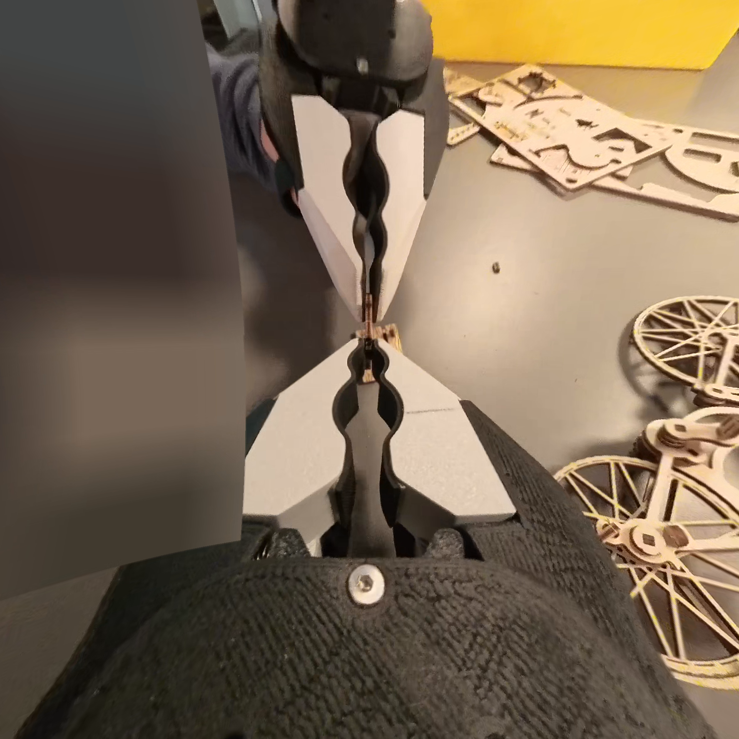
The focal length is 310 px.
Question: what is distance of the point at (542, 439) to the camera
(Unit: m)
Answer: 0.151 m.

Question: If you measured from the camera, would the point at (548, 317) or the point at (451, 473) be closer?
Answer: The point at (451, 473) is closer.

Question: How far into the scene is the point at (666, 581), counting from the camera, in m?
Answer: About 0.104 m.

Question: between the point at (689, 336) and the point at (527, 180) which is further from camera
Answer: My answer is the point at (527, 180).

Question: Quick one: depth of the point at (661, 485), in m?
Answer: Roughly 0.116 m.

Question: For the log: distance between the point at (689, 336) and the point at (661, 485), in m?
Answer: Best guess: 0.089 m.

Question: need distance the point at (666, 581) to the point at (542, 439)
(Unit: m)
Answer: Roughly 0.062 m.

